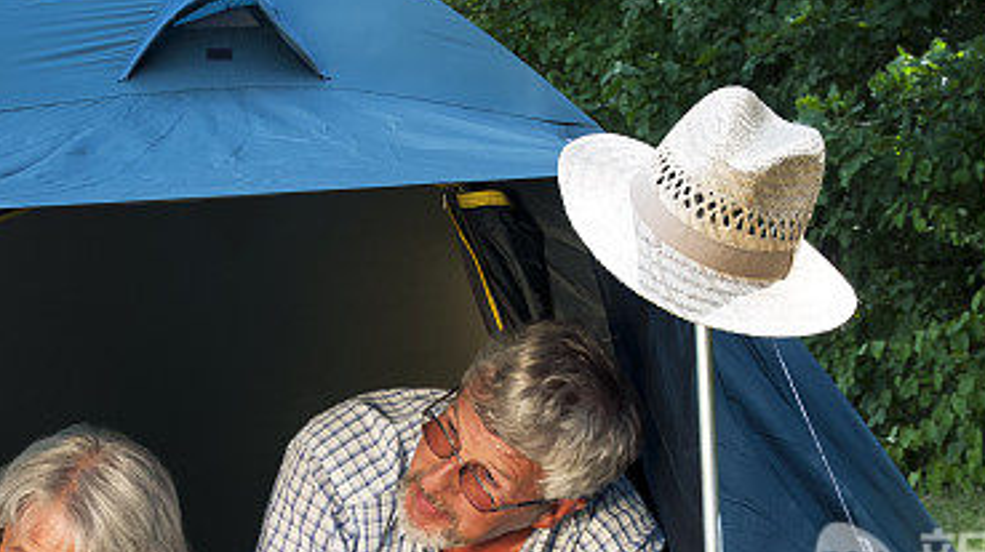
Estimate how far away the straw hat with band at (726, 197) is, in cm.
205.1
